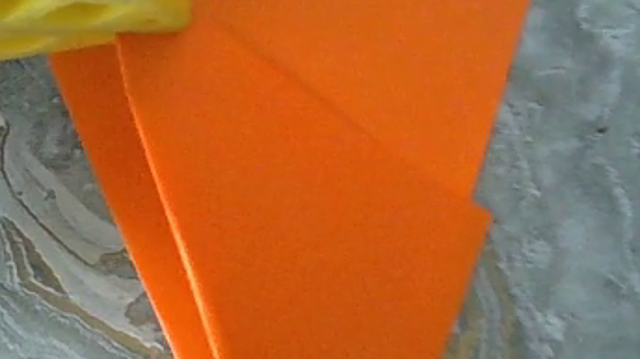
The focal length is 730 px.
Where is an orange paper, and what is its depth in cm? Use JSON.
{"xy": [333, 244], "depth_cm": 13.3}
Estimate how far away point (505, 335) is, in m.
0.149
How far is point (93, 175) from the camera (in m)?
0.160
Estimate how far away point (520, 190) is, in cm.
15.5
